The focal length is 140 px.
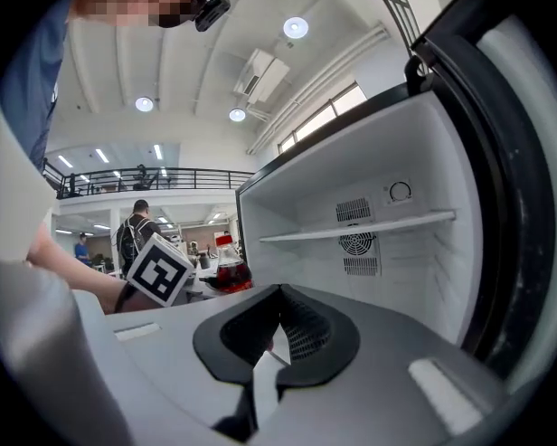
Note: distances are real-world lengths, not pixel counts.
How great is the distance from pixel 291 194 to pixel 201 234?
5.829 meters

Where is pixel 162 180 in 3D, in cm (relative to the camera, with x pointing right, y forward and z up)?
(-368.7, 346.0, 132.4)

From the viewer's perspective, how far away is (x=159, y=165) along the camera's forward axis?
11.542ft

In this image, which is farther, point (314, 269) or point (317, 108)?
point (317, 108)

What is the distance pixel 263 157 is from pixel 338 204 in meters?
5.451

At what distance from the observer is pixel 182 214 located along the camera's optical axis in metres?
4.532

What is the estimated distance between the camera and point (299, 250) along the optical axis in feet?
1.410

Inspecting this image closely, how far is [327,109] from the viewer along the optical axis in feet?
10.005

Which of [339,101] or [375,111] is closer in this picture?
[375,111]

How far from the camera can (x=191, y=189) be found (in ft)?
12.502

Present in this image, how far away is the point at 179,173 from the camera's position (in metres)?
3.727

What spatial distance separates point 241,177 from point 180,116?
326.2cm

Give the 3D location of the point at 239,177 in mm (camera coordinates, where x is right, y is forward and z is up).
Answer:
(-1480, 4874, 1695)

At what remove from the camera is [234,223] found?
19.664 feet

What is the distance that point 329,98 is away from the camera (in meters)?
2.845

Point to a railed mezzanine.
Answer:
[126, 181]

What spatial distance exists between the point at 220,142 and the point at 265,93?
2.401 metres

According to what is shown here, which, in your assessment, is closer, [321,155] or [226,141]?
[321,155]
